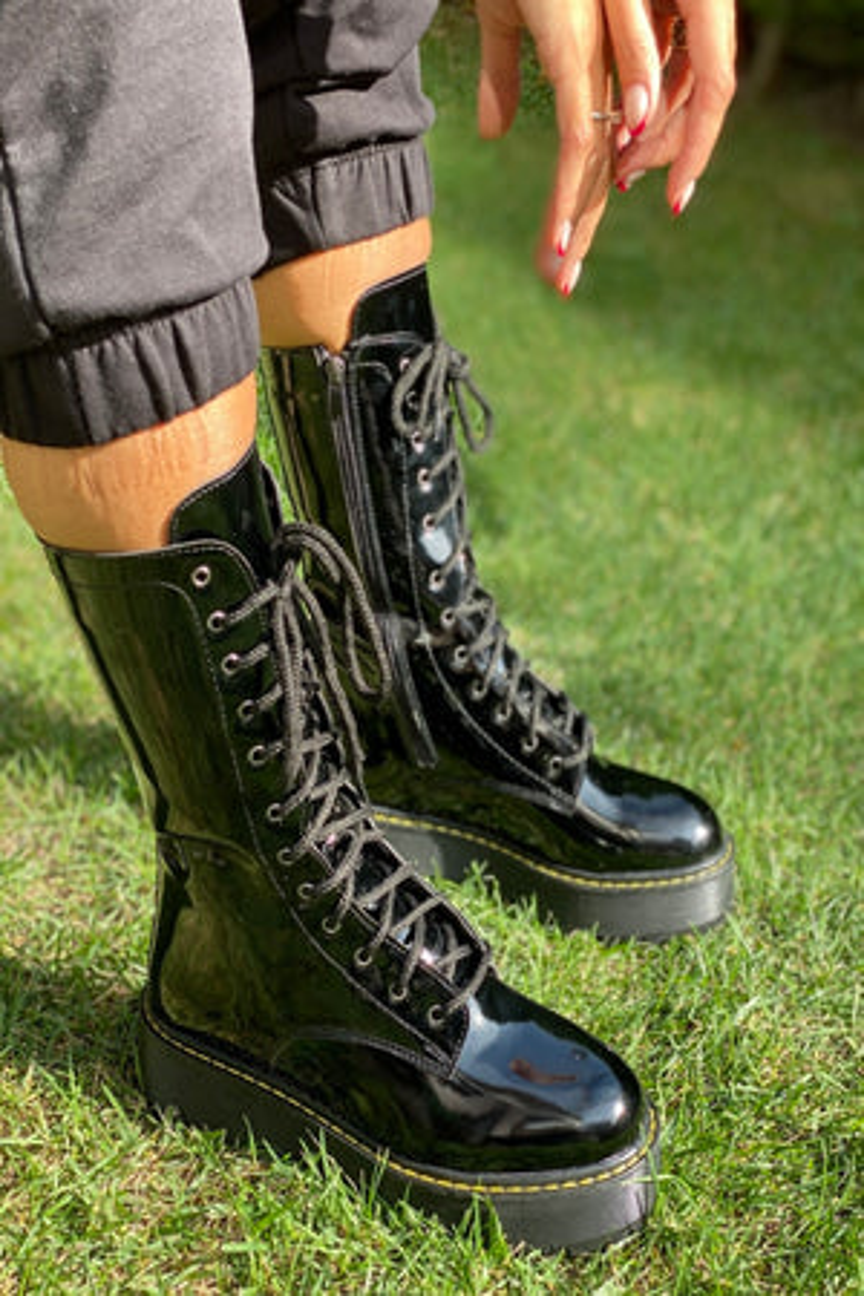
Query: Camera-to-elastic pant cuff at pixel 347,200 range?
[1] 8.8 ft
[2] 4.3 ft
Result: 2
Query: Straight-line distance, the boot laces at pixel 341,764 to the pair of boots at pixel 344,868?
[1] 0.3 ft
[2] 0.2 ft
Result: 2
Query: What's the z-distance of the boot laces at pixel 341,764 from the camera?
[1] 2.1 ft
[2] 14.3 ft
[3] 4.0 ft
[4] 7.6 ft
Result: 3
